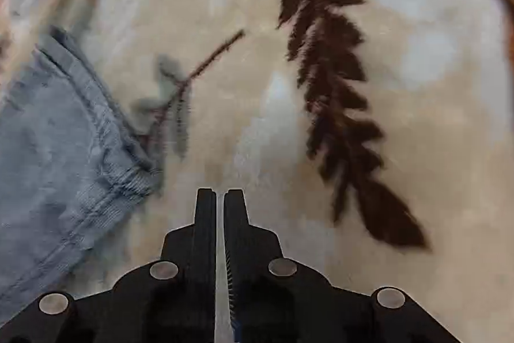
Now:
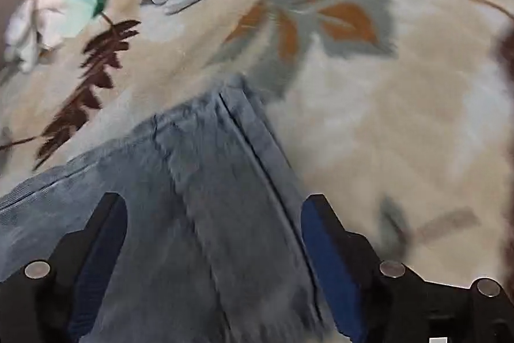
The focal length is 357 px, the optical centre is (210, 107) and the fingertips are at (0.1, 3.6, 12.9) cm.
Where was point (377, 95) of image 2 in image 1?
out of view
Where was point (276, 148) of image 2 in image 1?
[80, 65]
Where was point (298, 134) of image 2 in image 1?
[98, 48]
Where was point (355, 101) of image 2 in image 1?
[133, 1]
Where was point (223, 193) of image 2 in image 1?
[50, 115]
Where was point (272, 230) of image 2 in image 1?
[80, 126]
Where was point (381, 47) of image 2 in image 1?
out of view
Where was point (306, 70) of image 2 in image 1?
[103, 1]
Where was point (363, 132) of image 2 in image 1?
[139, 19]
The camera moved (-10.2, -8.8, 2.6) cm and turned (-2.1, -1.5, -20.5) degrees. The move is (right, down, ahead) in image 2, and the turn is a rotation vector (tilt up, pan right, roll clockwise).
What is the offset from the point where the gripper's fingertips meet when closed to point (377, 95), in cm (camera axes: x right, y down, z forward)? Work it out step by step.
In image 1: out of view, so can't triangulate
Depth ≈ 19.4 cm
Right of the camera ≈ 9.8 cm
Down from the camera ≈ -0.7 cm
Offset = (right, down, depth) - fingertips = (9.8, -0.7, 19.4) - (0.1, 3.6, 12.9) = (9.7, -4.3, 6.5) cm
If I closed now, would that point be between the fingertips? no
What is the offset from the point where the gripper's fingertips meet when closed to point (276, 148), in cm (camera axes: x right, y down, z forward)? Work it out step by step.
In image 1: (80, 65)
Lens distortion: small
With the camera's turn undone = (80, 65) rotated by (2.1, 1.5, 20.5) degrees = (115, 11)
Parallax in x = 115 - 276 = -161 px
Pixels from centre = 115 - 210 = -95 px
Depth = (focal length × move right - pixels from centre × move ahead) / parallax = (357 × (-10.2) - (-95) × 2.6) / (-161) = (-3641.4 - (-247)) / (-161) = -3394.4 / (-161) = 21.1 cm
Right of the camera = (x - centre x) × depth / focal length = (276 - 210) × 21.1 / 357 = 3.9 cm
Down from the camera = (y - centre y) × depth / focal length = (148 - 107) × 21.1 / 357 = 2.4 cm
Offset = (right, down, depth) - fingertips = (3.9, 2.4, 21.1) - (0.1, 3.6, 12.9) = (3.8, -1.2, 8.2) cm
If I closed now, would that point be between the fingertips? no
